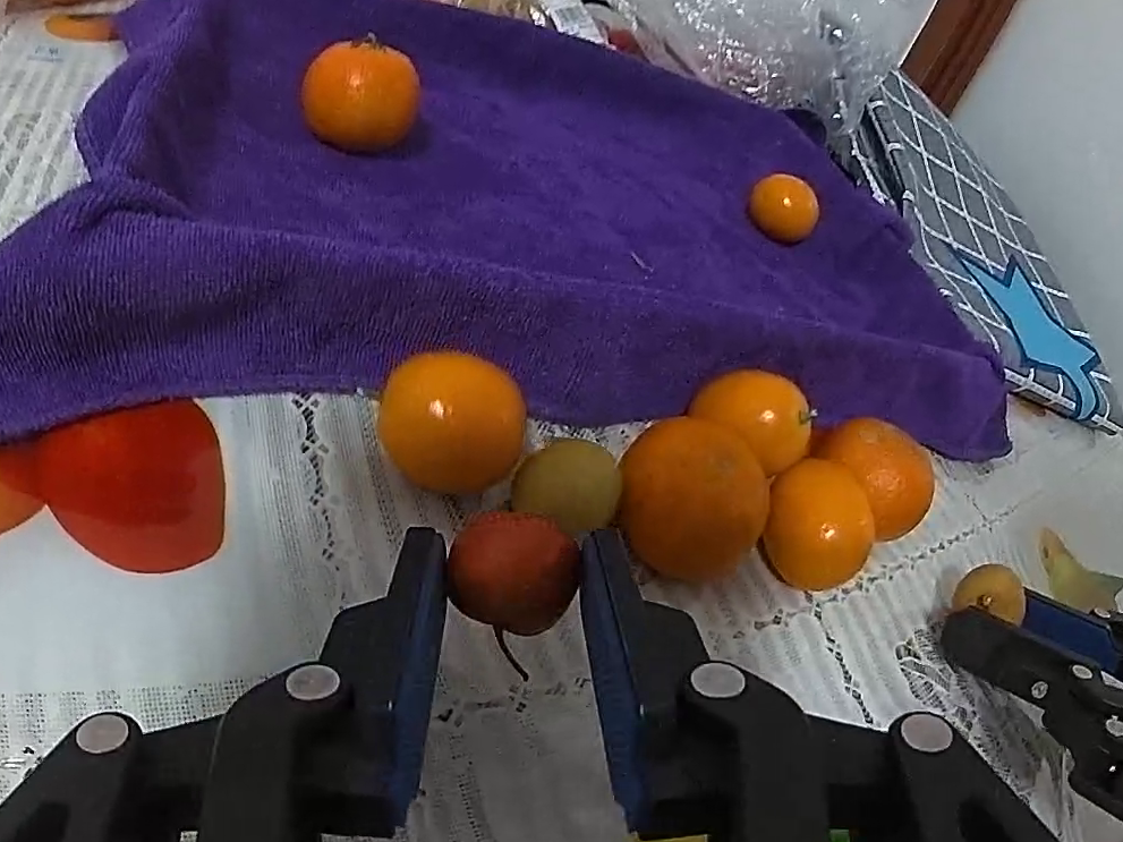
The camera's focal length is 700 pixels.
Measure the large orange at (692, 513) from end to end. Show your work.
Real size ≈ 3.9 cm
Edges: (690, 580), (697, 418)
Size in pixels = √((697 - 690)² + (580 - 418)²) = 162 px
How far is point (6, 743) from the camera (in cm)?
8.3
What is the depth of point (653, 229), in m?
0.278
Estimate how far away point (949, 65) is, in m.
0.596
